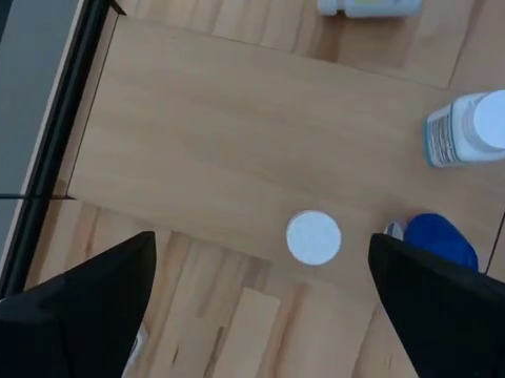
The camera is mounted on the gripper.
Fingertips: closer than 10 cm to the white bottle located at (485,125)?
no
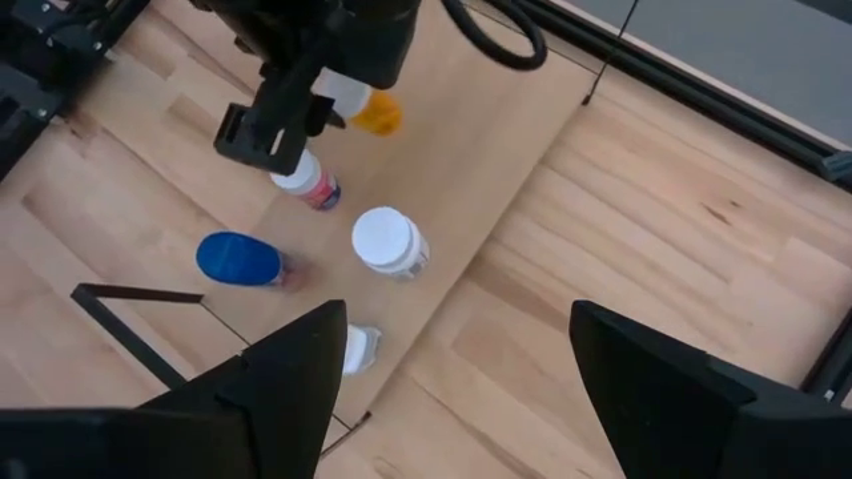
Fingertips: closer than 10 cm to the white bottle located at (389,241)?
no
